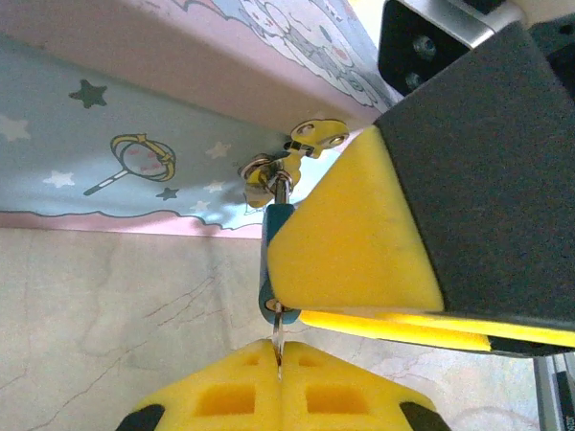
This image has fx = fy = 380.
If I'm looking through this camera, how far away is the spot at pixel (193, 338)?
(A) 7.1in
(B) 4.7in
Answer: B
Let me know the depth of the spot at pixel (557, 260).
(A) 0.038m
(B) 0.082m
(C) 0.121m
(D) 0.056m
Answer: D
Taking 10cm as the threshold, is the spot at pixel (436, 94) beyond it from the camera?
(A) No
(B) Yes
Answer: A
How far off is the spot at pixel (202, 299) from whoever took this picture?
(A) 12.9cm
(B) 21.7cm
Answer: A
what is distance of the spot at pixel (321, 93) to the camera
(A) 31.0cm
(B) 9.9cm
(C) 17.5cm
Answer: B
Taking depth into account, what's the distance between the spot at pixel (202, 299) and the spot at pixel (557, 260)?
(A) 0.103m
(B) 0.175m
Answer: A
